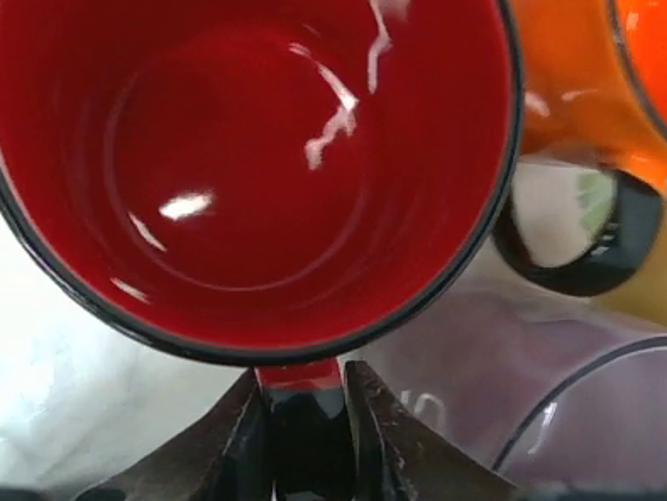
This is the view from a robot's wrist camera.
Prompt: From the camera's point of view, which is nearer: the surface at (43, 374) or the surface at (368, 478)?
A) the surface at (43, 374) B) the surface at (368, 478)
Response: B)

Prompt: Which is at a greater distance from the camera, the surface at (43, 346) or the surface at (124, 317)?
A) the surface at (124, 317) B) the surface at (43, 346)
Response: B)

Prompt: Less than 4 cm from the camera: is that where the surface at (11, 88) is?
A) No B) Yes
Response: A)

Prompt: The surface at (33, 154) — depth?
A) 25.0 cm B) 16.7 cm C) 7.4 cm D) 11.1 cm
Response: D)

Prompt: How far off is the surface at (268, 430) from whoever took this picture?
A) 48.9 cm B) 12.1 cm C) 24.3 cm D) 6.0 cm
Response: B)

